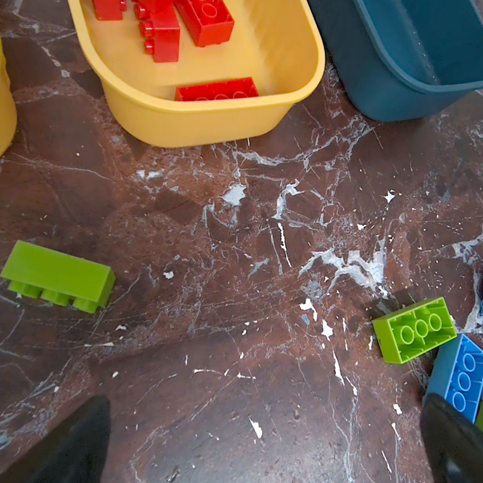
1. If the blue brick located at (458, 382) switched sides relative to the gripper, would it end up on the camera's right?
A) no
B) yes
A
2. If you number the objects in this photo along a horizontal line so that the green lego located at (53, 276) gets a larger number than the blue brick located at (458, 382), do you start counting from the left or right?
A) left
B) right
B
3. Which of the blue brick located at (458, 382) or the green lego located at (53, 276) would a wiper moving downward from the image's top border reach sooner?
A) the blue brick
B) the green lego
B
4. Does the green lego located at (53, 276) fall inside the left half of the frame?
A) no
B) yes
B
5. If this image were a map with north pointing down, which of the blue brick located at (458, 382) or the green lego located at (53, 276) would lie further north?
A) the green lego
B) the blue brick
B
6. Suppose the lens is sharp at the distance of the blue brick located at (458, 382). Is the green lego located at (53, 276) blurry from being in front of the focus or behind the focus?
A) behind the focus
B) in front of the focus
B
